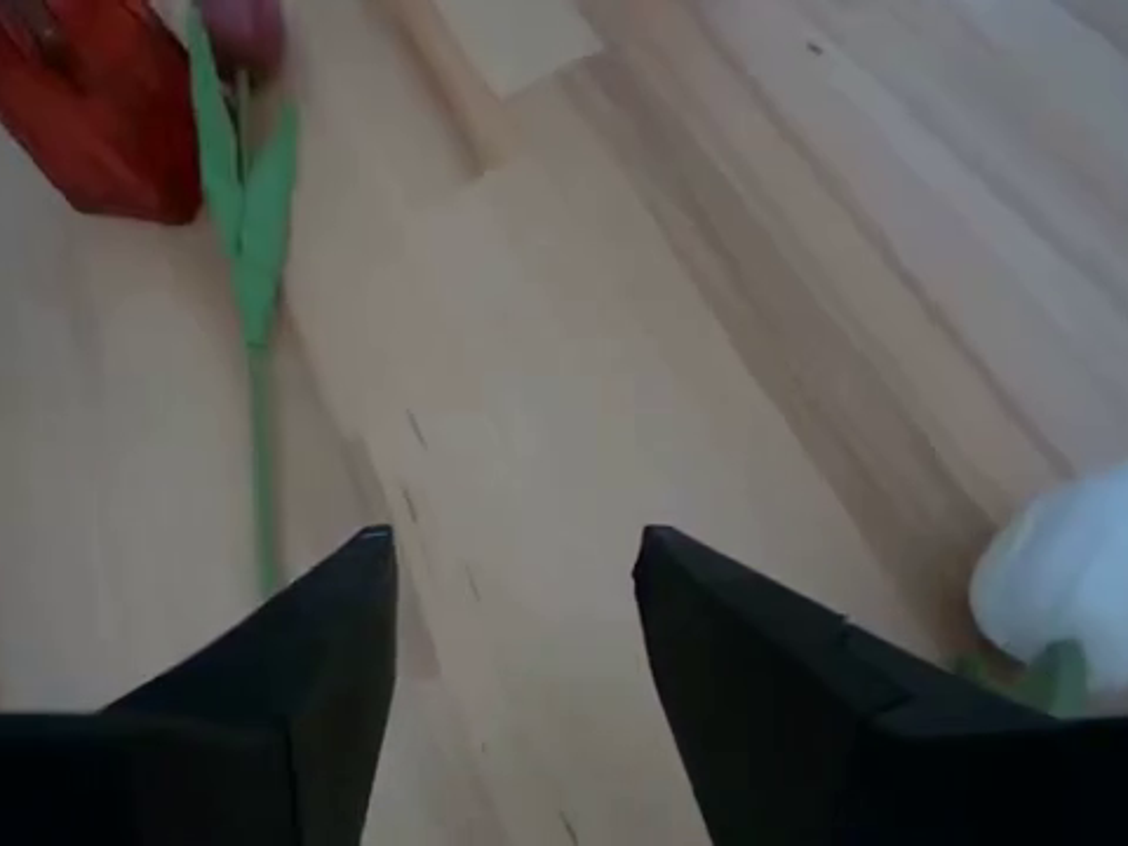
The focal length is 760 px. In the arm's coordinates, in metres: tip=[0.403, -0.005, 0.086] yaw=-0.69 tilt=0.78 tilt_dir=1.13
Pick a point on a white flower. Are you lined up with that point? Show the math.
White flower: pixel (1086, 579)
Spot straight below the gripper: (583, 633)
Error right in the picture ≈ 0.103 m
Error up in the picture ≈ 0.004 m
Picture right, in the arm's axes = (cos(yaw), sin(yaw)) = (cos(-0.69), sin(-0.69)) = (0.771, -0.637)
Picture up, in the arm's axes = (-sin(yaw), cos(yaw)) = (0.637, 0.771)
Move = error right · picture right + error up · picture up = 0.103 · (0.771, -0.637) + 0.004 · (0.637, 0.771) = (0.082, -0.063) m
Goal = tip + move = (0.403, -0.005) + (0.082, -0.063) = (0.485, -0.068) m
Distance to move = √(0.082² + (-0.063)²) = 0.103 m
Lined up (within 0.02 m)? 0.103 ≥ 0.02, so no
